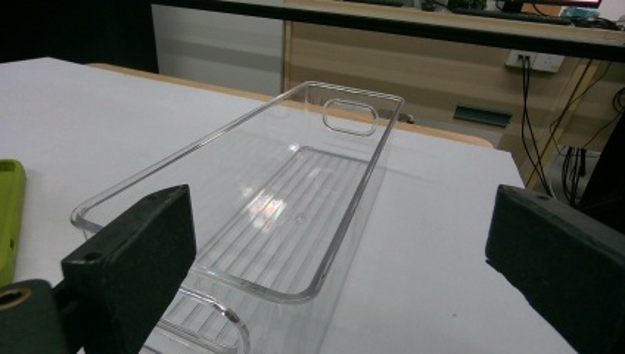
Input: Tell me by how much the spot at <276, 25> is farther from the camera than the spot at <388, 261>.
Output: 49.1 inches
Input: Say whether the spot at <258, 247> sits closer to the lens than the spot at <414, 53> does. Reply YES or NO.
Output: YES
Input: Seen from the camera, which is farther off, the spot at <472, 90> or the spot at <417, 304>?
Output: the spot at <472, 90>
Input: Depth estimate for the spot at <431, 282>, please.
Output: 7.9 inches
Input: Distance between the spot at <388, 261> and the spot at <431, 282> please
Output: 1.1 inches
